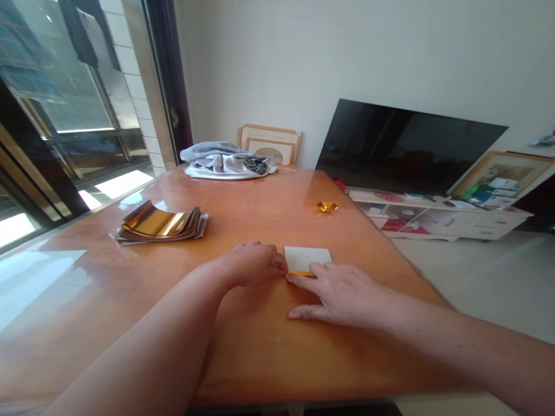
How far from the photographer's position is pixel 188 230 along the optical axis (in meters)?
0.394

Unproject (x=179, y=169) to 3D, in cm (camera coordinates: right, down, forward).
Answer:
(-69.4, -36.6, 135.0)

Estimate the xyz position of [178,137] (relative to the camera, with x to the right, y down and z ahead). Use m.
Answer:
(-0.647, -0.613, 1.257)

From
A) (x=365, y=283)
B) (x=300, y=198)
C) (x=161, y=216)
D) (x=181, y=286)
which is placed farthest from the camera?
(x=300, y=198)

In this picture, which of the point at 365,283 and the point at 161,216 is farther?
the point at 161,216

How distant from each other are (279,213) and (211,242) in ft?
0.790

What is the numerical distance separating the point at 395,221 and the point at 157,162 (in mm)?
2216

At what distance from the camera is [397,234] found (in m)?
1.843

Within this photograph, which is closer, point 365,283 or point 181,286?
point 181,286

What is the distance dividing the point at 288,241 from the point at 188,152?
0.802m

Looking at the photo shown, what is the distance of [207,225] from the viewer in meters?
0.475

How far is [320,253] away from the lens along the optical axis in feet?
1.347

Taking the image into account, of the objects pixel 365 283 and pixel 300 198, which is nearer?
pixel 365 283

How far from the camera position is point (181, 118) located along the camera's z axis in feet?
3.985

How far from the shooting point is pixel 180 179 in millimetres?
1385

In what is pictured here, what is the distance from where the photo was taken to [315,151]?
1411 mm

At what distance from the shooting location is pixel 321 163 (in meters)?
7.183

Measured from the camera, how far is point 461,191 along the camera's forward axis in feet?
5.810

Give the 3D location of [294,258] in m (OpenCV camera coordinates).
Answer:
(0.037, 0.145, 0.388)

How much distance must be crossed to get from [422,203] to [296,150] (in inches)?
49.20

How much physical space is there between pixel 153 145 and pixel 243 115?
2.348ft

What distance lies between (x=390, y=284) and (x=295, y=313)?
21.3 centimetres

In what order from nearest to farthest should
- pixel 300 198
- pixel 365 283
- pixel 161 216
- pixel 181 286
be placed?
pixel 181 286
pixel 365 283
pixel 161 216
pixel 300 198
